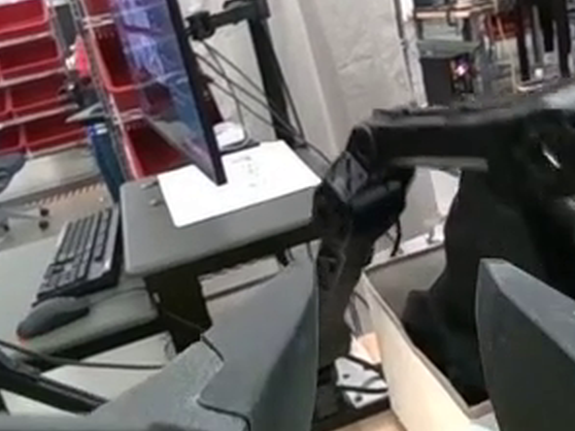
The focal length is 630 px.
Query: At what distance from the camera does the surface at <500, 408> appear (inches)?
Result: 3.6 in
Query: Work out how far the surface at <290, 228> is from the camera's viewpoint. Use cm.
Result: 111.7 cm
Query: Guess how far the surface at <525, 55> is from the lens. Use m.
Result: 4.921 m
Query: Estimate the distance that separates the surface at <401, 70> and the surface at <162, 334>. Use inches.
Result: 71.7 in
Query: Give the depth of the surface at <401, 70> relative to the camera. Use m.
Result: 2.611 m
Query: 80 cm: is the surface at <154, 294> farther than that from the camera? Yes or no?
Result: Yes
